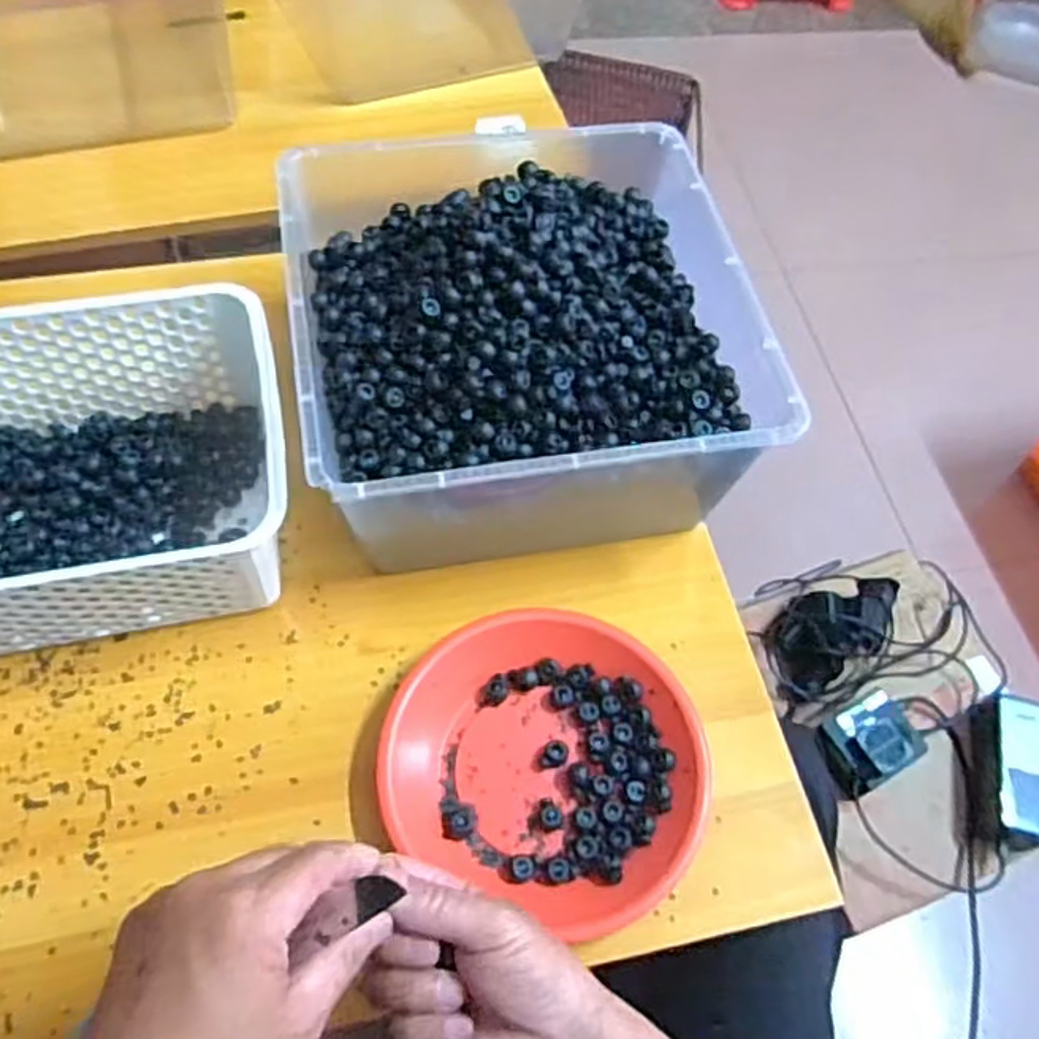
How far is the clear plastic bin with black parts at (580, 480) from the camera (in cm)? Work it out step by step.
Opposite edges: (293, 380), (798, 383)
Real size ≈ 36.3 cm
Apparent size = sqrt((798 - 293)^2 + (383 - 380)^2) = 505 px
Focal length ≈ 890 px
Distance from the camera = focal length * real size / apparent size = 890 * 36.3 / 505 = 64.0 cm
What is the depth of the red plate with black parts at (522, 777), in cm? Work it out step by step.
Opposite edges: (375, 777), (709, 777)
Real size ≈ 20.6 cm
Apparent size = 709 - 375 = 334 px
Distance from the camera = focal length * real size / apparent size = 890 * 20.6 / 334 = 54.9 cm
